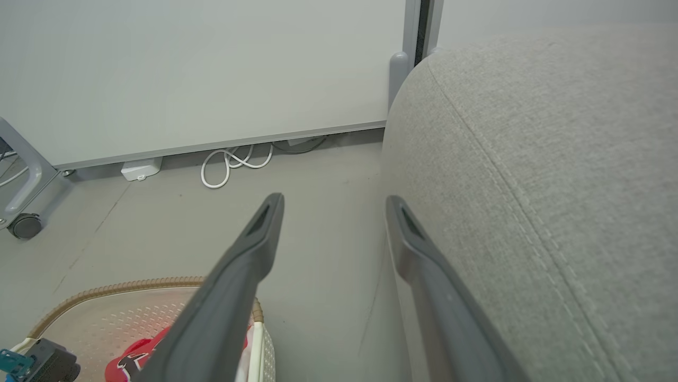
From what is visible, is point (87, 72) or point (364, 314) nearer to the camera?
point (364, 314)

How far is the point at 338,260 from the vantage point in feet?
1.614

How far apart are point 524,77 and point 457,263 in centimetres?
15.0

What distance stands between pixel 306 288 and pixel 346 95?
1.406 ft

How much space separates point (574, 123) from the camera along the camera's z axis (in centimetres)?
14.5

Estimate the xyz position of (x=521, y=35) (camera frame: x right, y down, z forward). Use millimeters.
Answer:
(188, -156, 254)

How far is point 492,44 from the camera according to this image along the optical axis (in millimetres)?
248

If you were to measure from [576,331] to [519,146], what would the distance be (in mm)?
100

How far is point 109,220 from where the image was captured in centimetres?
61.4

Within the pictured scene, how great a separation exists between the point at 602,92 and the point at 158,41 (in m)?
0.655

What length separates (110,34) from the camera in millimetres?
471

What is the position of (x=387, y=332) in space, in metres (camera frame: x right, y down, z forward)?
(0.079, 0.225, 0.399)

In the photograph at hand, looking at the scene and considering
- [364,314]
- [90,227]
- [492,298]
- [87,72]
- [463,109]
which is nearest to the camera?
[492,298]

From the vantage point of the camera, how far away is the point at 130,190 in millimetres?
686

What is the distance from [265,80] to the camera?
1.849ft

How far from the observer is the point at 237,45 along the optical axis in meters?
0.508

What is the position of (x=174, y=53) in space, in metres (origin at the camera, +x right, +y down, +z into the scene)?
(-0.327, -0.270, 0.507)

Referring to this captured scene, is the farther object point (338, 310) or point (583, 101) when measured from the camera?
point (338, 310)

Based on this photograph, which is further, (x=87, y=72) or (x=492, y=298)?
(x=87, y=72)

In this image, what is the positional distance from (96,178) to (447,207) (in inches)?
38.01

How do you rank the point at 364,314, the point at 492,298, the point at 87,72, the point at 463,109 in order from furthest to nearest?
1. the point at 87,72
2. the point at 364,314
3. the point at 463,109
4. the point at 492,298

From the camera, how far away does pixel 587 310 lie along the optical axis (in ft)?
0.310

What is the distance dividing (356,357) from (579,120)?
1.283 feet
